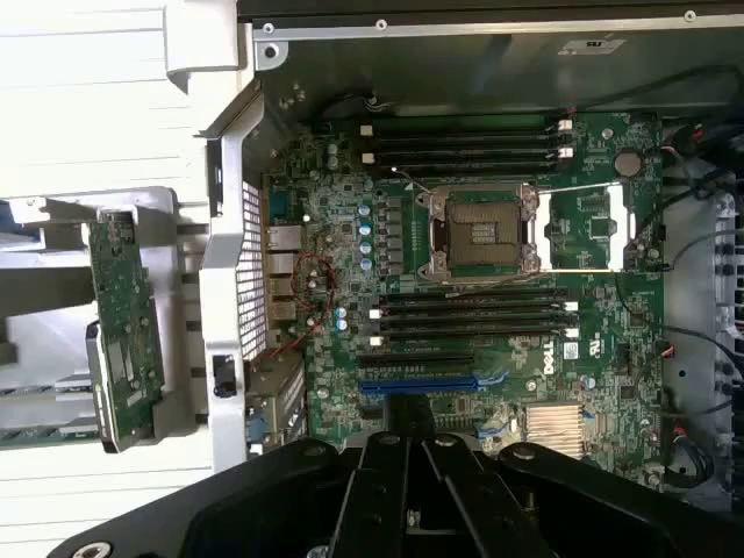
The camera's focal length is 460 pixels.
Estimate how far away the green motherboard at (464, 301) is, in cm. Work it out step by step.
Real size ≈ 30.6 cm
Opposite edges: (271, 304), (663, 299)
Size in pixels = √((663 − 271)² + (304 − 299)²) = 392 px
Depth = focal length × real size ÷ size in pixels = 460 × 30.6 ÷ 392 = 35.9 cm
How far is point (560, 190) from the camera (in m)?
0.35
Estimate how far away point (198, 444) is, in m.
0.39
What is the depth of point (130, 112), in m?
0.38
